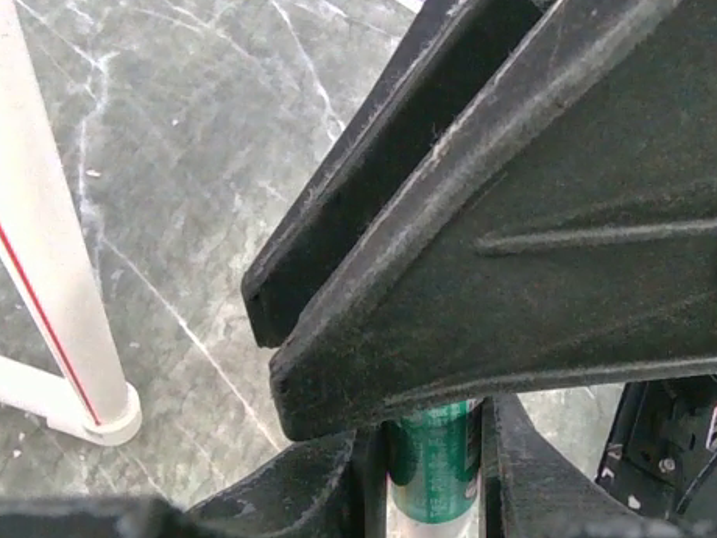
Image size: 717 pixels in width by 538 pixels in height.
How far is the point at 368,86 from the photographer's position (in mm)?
643

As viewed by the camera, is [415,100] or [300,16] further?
[300,16]

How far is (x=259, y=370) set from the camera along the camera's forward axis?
0.495 meters

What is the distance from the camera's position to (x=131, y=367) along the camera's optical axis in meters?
0.478

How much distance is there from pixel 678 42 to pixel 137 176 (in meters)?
0.512

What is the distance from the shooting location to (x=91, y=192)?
533mm

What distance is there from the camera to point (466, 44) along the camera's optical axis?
0.103 metres

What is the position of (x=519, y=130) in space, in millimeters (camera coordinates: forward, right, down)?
(76, 19, -16)

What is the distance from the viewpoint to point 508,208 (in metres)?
0.084

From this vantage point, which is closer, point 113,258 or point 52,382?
point 52,382

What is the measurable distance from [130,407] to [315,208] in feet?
1.128

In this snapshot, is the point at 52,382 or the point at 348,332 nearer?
the point at 348,332

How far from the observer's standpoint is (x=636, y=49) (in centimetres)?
7.8

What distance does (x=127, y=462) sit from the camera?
0.450 meters

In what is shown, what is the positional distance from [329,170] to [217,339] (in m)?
0.408

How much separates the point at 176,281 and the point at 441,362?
0.444 m

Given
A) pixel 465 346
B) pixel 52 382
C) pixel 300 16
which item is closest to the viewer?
pixel 465 346

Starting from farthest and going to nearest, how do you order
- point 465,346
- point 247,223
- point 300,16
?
point 300,16 → point 247,223 → point 465,346

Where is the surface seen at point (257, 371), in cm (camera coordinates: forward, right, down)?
(49.5, -7.0, 7.4)

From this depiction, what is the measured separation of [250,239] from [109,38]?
21.2cm

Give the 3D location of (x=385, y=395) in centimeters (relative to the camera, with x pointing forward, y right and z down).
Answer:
(9.2, 0.4, 1.7)

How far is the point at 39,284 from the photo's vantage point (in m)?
0.246
